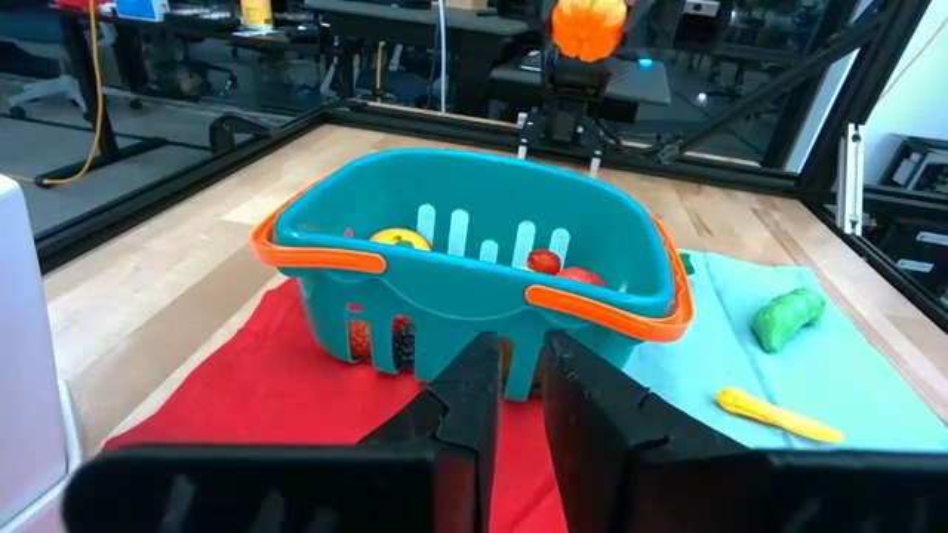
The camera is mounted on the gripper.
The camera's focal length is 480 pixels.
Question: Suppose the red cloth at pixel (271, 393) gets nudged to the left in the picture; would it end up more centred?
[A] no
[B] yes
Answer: A

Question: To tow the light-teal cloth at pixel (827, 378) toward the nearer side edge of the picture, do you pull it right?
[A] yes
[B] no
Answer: A

